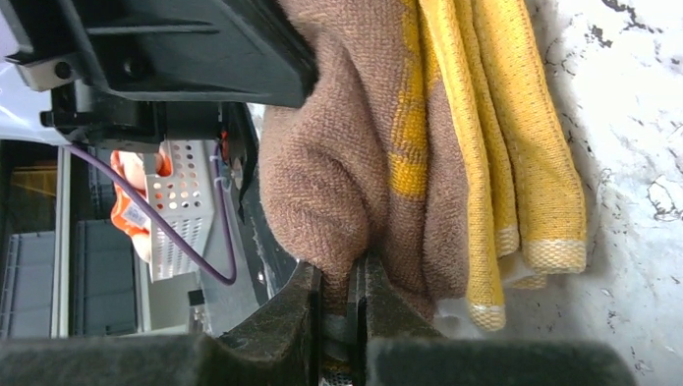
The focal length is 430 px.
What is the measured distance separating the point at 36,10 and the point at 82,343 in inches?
6.43

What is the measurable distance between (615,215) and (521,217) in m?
0.021

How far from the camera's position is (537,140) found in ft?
0.334

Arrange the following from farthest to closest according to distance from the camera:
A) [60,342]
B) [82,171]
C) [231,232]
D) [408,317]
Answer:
[82,171] > [231,232] > [408,317] > [60,342]

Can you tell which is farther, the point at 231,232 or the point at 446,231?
the point at 231,232

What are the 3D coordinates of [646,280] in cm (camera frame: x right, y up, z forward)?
(6.6, -1.9, 8.7)

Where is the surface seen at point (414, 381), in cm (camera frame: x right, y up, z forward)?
(0.6, -1.5, 3.3)

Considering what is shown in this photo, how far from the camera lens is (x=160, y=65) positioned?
0.528ft

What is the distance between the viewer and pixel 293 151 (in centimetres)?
13.3

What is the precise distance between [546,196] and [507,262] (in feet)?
0.068

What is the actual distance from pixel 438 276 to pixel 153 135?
0.353 m

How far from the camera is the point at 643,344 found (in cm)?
8.9

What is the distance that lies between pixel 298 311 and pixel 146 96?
110mm

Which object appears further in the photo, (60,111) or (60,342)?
(60,111)

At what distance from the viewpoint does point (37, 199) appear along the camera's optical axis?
87.57 inches

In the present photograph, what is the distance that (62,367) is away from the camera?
0.033 m

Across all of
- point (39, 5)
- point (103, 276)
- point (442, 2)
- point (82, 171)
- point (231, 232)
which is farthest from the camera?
point (82, 171)

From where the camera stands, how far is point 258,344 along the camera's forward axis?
70 mm

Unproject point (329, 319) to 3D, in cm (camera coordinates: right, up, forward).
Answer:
(-0.3, -3.5, 11.6)

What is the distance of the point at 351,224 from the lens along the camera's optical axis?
126mm

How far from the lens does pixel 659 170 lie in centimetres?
8.4

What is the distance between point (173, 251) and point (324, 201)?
0.611 m
